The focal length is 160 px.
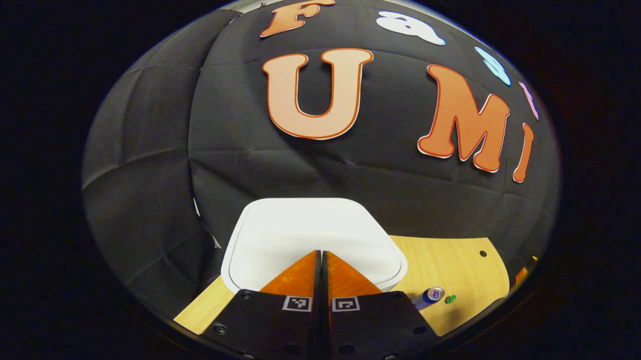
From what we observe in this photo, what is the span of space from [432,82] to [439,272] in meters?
0.680

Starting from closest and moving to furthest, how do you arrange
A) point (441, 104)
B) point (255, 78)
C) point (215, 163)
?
point (441, 104) → point (255, 78) → point (215, 163)

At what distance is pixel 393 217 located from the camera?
21.04 inches

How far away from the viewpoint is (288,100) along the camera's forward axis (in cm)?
44.1

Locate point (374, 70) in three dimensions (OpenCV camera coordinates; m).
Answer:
(0.152, -0.358, 0.321)

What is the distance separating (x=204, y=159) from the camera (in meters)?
0.533

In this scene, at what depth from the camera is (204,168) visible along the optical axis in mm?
553

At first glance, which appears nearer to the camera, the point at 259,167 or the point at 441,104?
the point at 441,104

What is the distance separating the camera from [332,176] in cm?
52.4

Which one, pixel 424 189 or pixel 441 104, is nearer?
pixel 441 104

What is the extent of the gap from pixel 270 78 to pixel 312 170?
1.316 ft

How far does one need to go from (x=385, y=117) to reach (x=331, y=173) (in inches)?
10.34

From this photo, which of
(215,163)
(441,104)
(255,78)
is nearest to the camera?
(441,104)

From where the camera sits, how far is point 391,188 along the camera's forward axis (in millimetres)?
483

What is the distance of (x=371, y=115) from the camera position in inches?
15.51

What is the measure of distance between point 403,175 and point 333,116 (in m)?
0.294

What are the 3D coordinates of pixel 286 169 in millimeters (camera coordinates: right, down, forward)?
(-117, -55, 547)

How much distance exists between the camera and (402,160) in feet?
1.409

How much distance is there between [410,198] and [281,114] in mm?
536

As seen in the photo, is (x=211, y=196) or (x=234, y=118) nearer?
(x=234, y=118)

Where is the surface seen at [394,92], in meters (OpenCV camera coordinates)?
(0.203, -0.284, 0.338)

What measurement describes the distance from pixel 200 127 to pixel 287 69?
1.379ft

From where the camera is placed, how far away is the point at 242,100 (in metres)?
0.452
